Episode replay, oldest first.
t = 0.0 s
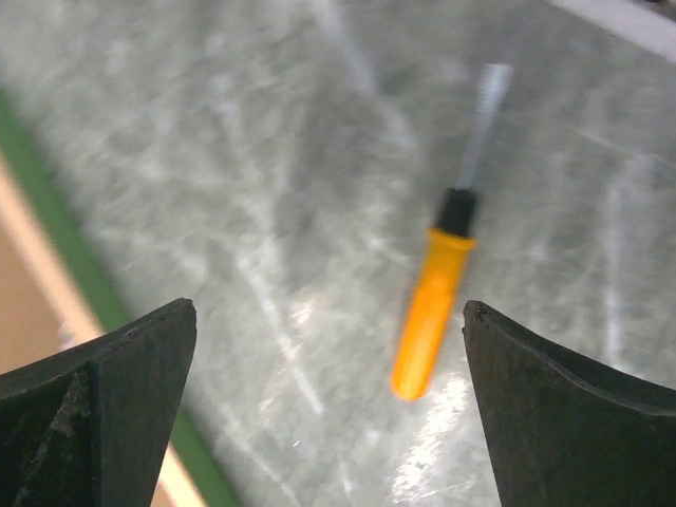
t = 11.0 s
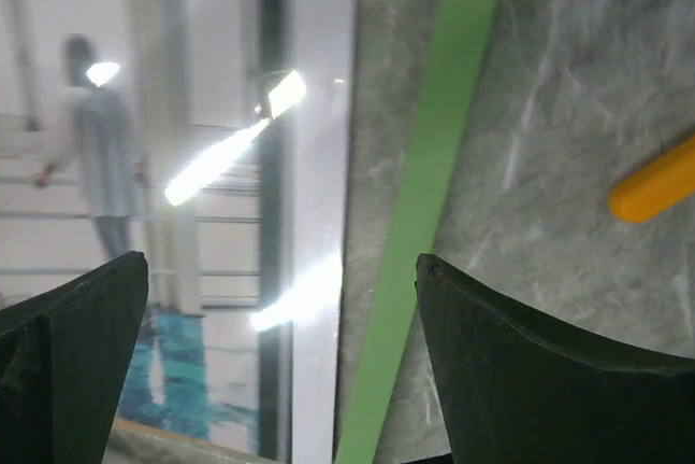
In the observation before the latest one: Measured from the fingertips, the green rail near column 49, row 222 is 14 centimeters away.
